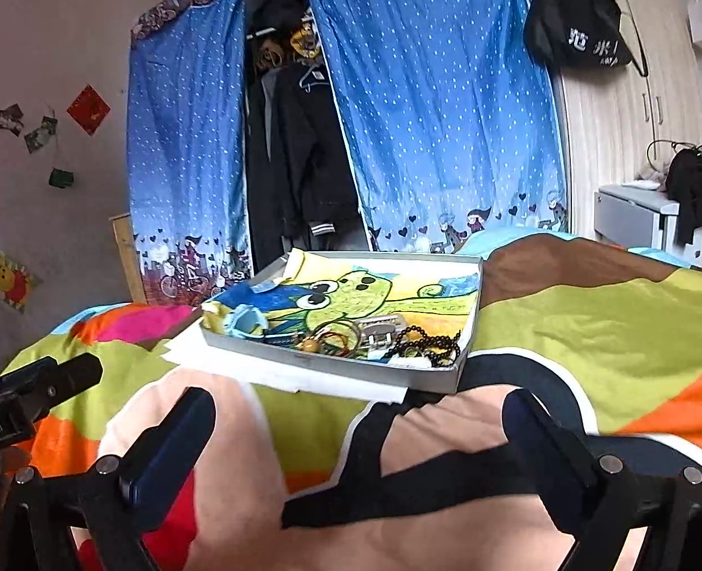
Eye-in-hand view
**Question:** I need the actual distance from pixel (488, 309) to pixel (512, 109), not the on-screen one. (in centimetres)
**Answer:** Roughly 72.7cm.

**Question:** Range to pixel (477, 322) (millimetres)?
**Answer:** Roughly 395mm.

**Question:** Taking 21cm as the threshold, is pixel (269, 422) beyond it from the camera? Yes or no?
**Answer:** Yes.

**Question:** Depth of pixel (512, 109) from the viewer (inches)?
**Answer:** Roughly 31.9in.

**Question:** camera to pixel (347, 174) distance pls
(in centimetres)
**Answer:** Roughly 113.7cm.

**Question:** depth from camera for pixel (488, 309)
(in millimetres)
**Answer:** Roughly 408mm.

